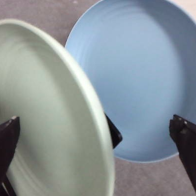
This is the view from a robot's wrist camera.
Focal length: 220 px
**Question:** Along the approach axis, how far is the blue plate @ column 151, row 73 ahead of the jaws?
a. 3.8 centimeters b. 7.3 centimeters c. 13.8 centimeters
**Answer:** c

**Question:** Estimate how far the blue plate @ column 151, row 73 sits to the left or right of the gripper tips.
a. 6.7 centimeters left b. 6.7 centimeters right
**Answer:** b

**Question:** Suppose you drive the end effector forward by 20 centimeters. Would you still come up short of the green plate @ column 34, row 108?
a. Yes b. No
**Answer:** b

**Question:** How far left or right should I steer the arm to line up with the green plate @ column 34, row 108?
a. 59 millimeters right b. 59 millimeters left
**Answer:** b

